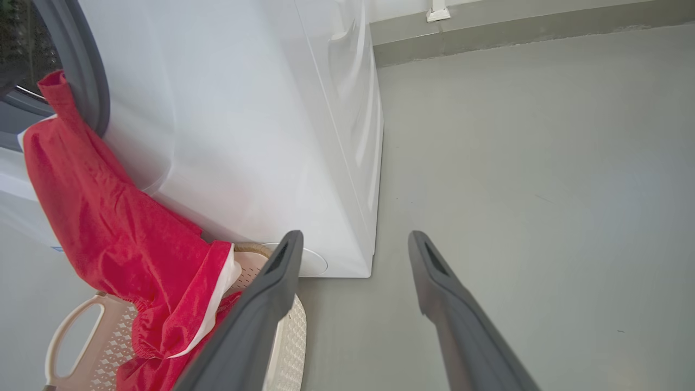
Please compute the straight-line distance between the basket at pixel (65, 326) and the wall skirting at pixel (515, 37). 112.3 cm
Where along the depth axis is the wall skirting at pixel (515, 37), counting from the camera? 74.7 cm
What's farther from the viewpoint: the spot at pixel (139, 376) or the clothes at pixel (109, 228)? The spot at pixel (139, 376)
How far does the spot at pixel (471, 222) lie from the point of view of this shot? 44.5 cm
Does the spot at pixel (373, 70) appear deeper in the image than the basket at pixel (65, 326)? Yes
